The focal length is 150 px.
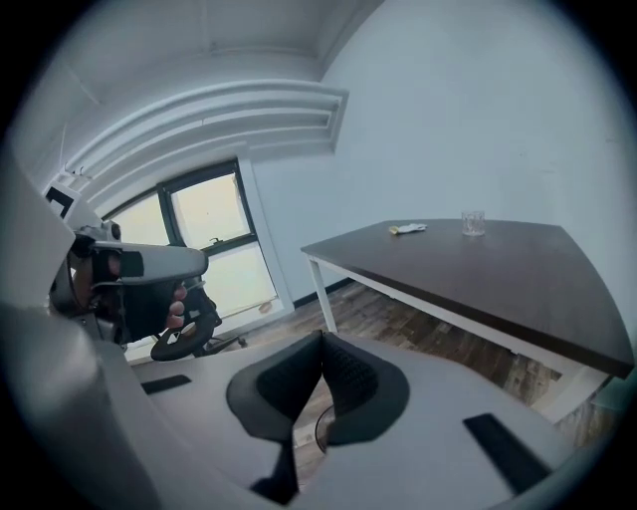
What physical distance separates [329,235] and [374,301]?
1004mm

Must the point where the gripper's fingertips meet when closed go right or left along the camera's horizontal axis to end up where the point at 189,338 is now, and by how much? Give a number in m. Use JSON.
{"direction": "left", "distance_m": 0.940}

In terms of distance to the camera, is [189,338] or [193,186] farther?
[193,186]

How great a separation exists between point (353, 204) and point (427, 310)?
68.73 inches

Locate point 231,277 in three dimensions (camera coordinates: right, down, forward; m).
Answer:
(-1.184, 0.282, 1.872)

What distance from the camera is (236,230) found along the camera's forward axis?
6.061ft

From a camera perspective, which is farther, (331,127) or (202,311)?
(331,127)

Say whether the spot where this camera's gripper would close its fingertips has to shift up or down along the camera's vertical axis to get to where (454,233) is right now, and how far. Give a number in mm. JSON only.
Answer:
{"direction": "up", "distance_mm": 163}

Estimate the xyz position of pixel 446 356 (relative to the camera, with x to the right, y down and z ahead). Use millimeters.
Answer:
(883, 690, 747)

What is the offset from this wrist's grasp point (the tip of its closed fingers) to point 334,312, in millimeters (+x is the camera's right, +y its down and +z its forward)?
(188, 582, 1554)

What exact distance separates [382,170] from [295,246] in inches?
50.17

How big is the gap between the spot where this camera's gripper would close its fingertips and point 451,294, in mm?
321

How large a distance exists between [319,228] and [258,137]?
1367 mm

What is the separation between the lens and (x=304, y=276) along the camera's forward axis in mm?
1933

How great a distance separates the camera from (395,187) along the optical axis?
4.056ft

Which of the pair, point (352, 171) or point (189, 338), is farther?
point (352, 171)

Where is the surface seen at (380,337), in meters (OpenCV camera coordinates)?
(0.519, 0.679, 1.136)

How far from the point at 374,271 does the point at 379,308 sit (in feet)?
4.09

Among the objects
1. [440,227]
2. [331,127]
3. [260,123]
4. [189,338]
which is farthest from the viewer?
[331,127]

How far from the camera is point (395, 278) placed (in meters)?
0.38

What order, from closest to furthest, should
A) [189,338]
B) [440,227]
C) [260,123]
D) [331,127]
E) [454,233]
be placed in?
[454,233] < [440,227] < [189,338] < [260,123] < [331,127]

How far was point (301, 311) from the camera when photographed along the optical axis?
1837 mm

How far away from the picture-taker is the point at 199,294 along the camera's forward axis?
3.519 ft

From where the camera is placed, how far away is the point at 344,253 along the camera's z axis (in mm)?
719

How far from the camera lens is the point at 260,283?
2.04 metres

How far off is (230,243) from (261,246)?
1.670ft

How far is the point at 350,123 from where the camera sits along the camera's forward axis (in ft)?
4.46
